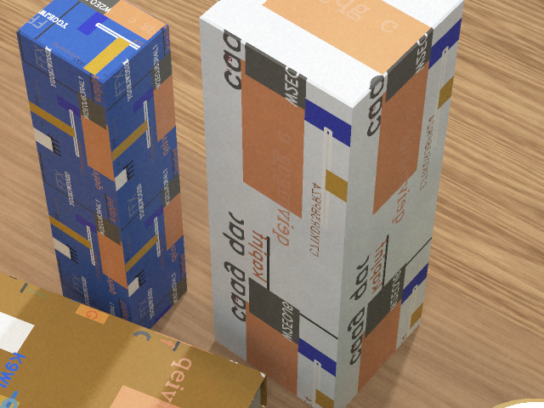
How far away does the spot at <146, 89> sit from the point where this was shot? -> It's 63.5 centimeters away.
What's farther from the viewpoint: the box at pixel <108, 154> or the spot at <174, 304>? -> It's the spot at <174, 304>.
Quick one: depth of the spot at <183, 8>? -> Looks like 203.5 centimeters.
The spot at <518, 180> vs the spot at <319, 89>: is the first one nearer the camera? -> No.
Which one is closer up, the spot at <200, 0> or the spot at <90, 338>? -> The closer one is the spot at <90, 338>.
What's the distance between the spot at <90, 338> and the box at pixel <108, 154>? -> roughly 11.4 centimeters
